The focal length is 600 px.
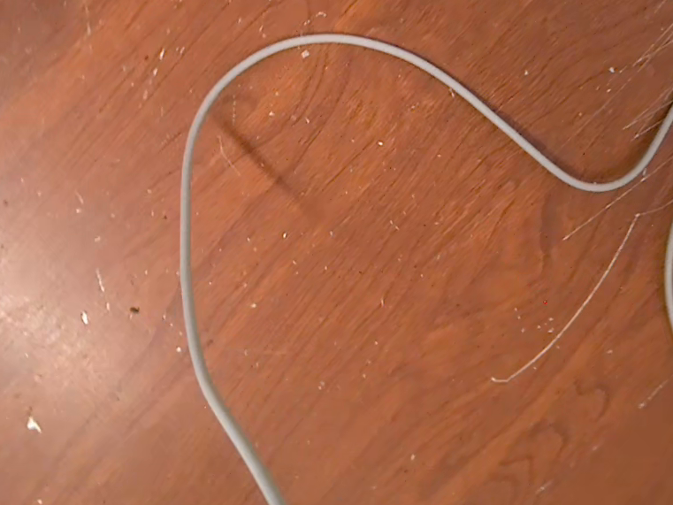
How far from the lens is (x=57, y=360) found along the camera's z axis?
0.937 ft

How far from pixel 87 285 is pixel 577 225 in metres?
0.252

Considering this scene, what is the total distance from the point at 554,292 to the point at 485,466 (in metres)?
0.099

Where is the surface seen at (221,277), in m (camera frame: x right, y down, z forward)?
(-0.057, 0.011, 0.292)

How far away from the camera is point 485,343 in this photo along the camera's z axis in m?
0.328

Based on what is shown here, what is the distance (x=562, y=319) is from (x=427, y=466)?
10.6cm

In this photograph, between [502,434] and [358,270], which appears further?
[502,434]

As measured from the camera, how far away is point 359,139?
11.47 inches

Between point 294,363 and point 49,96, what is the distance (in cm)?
16.6

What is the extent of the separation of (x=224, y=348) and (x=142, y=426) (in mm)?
54

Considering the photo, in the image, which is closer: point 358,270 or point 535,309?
point 358,270

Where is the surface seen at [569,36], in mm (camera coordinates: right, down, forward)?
(118, -103, 302)

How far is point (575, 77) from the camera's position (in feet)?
1.007

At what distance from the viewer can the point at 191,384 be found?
30.1 cm

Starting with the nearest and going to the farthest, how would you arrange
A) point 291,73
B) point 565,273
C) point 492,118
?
point 291,73, point 492,118, point 565,273

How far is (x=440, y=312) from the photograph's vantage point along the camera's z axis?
31.9 centimetres

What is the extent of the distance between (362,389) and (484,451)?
80 mm

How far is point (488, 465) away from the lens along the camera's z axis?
1.130ft

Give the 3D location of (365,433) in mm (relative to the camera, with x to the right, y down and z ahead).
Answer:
(14, 90, 325)

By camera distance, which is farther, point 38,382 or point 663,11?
point 663,11

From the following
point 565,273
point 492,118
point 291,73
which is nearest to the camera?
point 291,73

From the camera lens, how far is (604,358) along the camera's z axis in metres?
0.345

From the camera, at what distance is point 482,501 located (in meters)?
0.348
